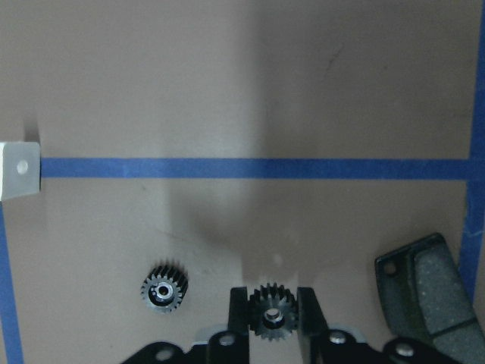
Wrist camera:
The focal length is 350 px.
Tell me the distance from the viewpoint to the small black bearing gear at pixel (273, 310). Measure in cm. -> Approximately 14.6 centimetres.
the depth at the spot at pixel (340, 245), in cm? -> 17.7 centimetres.
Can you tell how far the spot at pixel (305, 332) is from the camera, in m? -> That's 0.118 metres.
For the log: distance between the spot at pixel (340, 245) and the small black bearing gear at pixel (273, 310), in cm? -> The distance is about 5.2 centimetres.
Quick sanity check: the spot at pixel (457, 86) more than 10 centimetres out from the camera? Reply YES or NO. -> YES.
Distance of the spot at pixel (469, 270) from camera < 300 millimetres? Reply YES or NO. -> YES.
